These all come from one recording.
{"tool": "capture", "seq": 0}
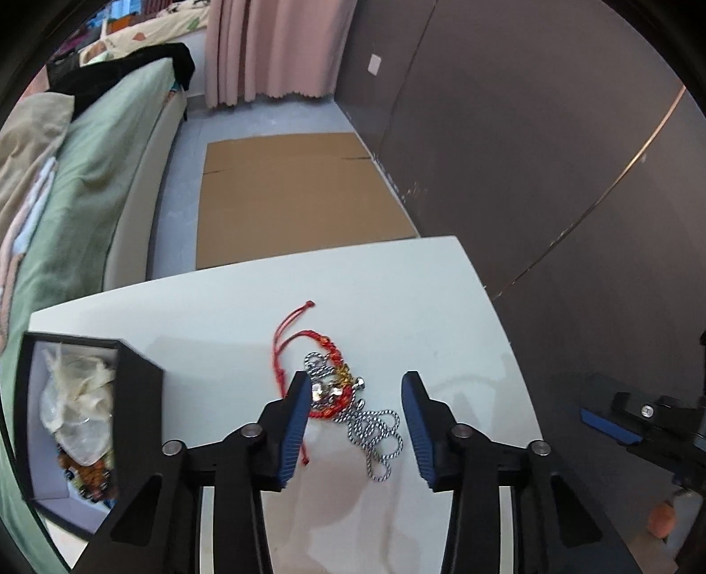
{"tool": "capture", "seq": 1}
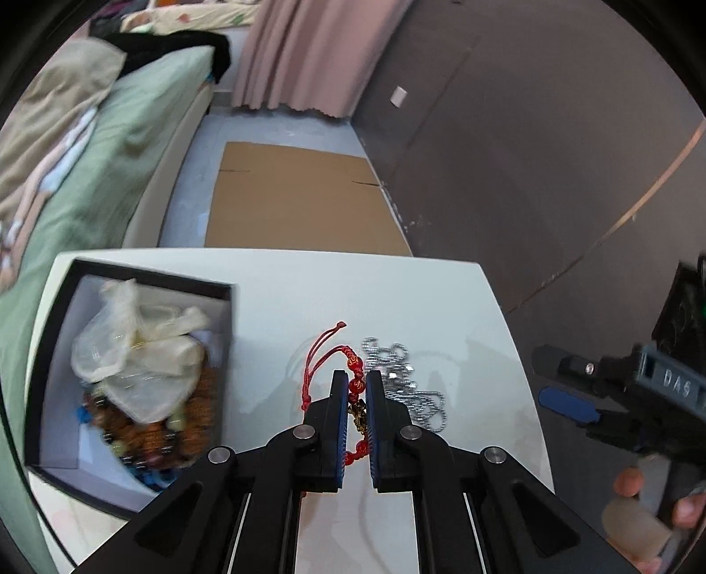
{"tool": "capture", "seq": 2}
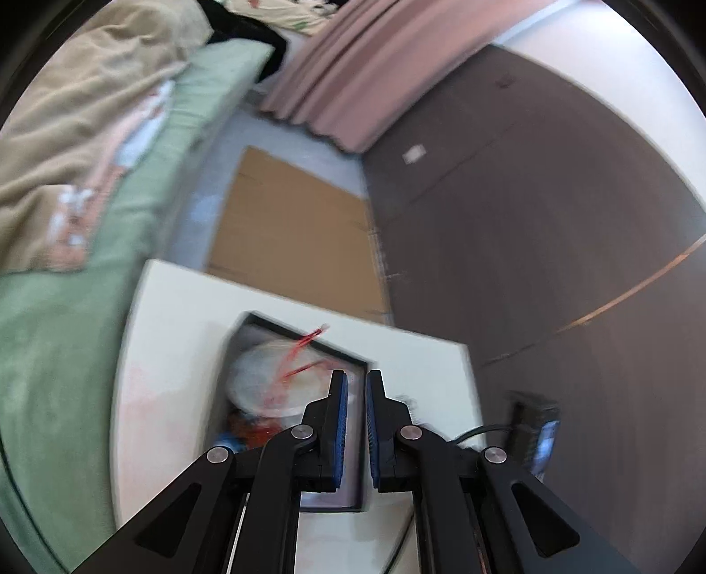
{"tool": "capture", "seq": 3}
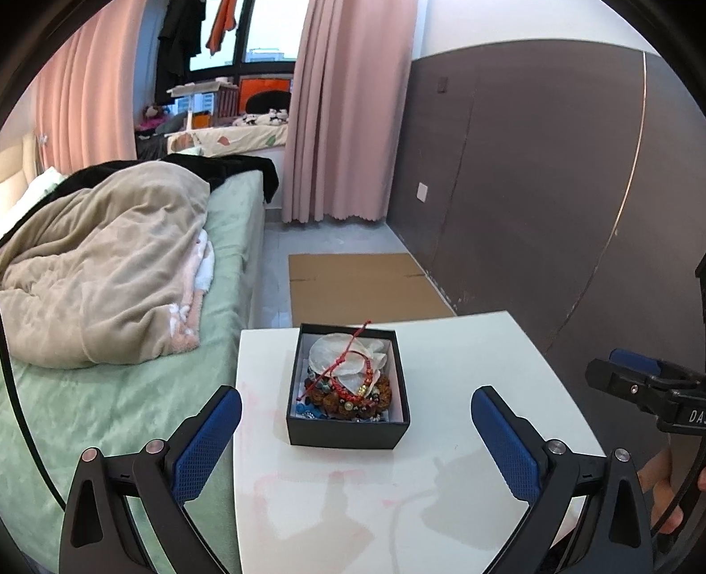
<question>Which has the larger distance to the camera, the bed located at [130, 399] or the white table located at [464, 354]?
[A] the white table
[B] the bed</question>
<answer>[A] the white table</answer>
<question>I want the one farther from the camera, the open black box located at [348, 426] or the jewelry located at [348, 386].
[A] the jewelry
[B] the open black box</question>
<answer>[A] the jewelry</answer>
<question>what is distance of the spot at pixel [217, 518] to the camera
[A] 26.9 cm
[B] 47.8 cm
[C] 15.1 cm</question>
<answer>[C] 15.1 cm</answer>
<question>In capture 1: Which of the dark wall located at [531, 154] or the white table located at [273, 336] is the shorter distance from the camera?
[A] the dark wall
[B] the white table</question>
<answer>[B] the white table</answer>
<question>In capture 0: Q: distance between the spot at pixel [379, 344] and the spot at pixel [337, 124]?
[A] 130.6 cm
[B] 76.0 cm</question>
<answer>[A] 130.6 cm</answer>
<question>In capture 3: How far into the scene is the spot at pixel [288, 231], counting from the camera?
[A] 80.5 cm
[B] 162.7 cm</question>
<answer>[B] 162.7 cm</answer>
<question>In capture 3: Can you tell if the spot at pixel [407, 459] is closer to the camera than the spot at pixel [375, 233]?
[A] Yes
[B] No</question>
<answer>[A] Yes</answer>
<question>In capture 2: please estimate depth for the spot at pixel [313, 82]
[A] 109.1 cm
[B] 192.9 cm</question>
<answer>[A] 109.1 cm</answer>
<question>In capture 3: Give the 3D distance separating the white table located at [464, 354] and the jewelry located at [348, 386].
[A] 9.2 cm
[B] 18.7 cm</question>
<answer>[B] 18.7 cm</answer>
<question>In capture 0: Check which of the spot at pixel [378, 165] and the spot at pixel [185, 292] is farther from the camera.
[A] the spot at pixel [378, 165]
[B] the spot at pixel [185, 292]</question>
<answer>[A] the spot at pixel [378, 165]</answer>
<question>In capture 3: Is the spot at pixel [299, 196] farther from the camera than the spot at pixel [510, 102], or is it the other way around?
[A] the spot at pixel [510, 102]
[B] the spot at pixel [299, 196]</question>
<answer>[B] the spot at pixel [299, 196]</answer>
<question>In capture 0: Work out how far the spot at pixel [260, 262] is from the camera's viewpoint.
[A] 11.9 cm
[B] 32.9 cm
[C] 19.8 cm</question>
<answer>[C] 19.8 cm</answer>
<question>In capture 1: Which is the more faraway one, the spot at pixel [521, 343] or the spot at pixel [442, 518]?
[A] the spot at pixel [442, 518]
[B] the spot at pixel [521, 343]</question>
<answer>[B] the spot at pixel [521, 343]</answer>
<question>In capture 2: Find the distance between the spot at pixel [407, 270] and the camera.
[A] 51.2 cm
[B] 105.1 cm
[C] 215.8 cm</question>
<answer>[B] 105.1 cm</answer>
